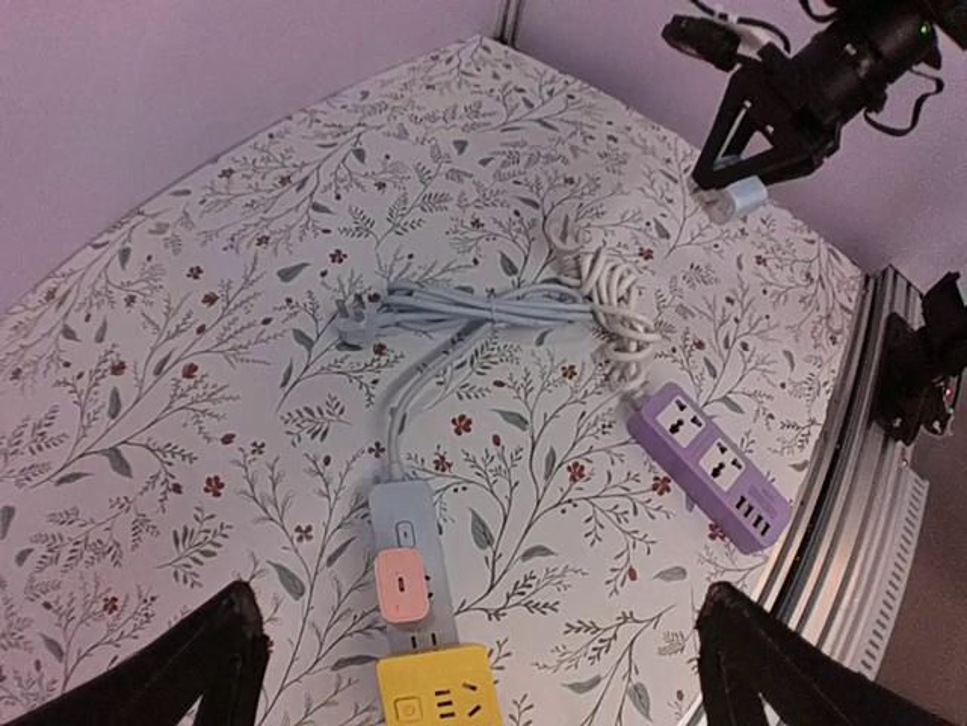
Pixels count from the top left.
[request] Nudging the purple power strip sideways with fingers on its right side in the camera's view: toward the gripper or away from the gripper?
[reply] Toward the gripper.
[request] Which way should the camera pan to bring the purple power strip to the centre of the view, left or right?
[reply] Right.
